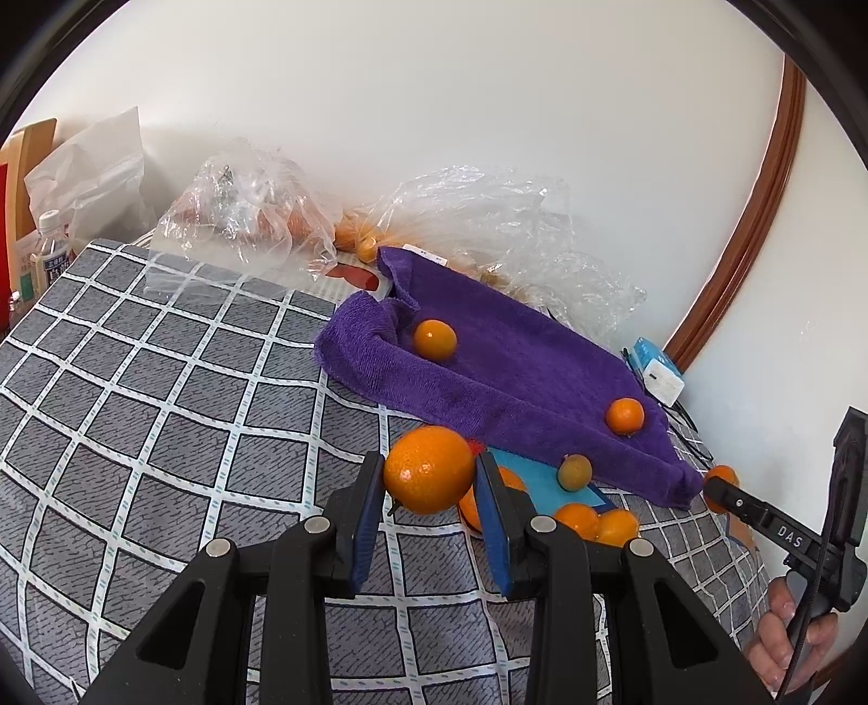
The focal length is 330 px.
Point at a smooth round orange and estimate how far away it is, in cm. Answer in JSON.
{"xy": [429, 466], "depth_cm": 10.4}
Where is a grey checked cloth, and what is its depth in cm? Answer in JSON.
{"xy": [158, 427], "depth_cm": 12.6}
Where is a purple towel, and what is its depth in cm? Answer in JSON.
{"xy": [525, 385], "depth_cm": 30.4}
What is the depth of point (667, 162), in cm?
39.4
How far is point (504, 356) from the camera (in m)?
0.331
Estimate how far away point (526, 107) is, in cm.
35.4
